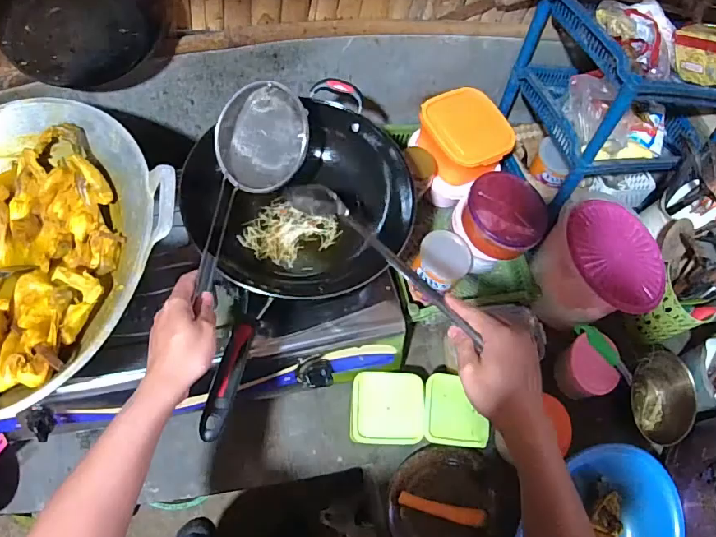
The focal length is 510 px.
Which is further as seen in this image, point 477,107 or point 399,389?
point 477,107

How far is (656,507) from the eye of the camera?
2.358 ft

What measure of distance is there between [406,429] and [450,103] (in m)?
0.554

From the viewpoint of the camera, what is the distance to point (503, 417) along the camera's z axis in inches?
16.72

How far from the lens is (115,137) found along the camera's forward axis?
23.67 inches

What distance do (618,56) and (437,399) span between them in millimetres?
587

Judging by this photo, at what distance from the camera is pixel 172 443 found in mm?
740

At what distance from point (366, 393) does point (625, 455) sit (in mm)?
476

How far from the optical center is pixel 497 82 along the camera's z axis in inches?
36.88

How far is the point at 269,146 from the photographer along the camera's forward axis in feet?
2.147

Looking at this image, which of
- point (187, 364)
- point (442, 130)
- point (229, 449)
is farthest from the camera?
point (442, 130)

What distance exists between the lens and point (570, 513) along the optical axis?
375mm

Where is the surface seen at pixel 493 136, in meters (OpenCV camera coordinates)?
(0.244, -0.232, 0.857)

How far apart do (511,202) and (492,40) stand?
30.6cm

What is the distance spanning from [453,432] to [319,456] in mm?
210

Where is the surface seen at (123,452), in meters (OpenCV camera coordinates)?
(-0.186, 0.149, 0.356)

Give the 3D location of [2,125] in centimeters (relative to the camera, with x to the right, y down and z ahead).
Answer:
(-53.0, -22.9, 60.9)

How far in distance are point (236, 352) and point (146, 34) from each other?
17.52 inches

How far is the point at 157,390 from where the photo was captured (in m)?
0.405

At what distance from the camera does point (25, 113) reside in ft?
2.022

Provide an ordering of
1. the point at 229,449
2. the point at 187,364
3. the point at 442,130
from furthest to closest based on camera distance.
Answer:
the point at 442,130
the point at 229,449
the point at 187,364

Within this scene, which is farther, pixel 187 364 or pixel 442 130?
pixel 442 130

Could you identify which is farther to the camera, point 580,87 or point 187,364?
point 580,87
